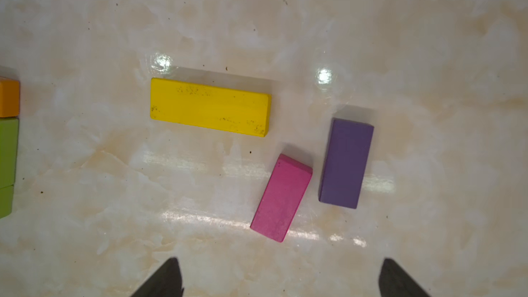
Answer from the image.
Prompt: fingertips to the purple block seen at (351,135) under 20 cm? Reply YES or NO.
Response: YES

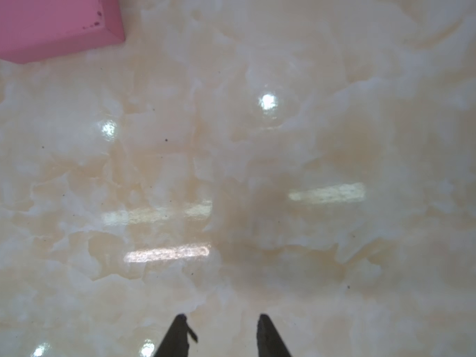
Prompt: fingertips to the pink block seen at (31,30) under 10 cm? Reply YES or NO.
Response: NO

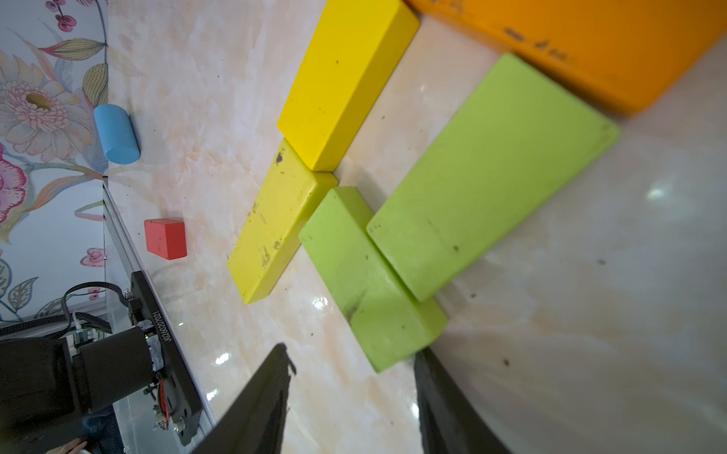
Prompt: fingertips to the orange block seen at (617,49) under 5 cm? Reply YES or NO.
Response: NO

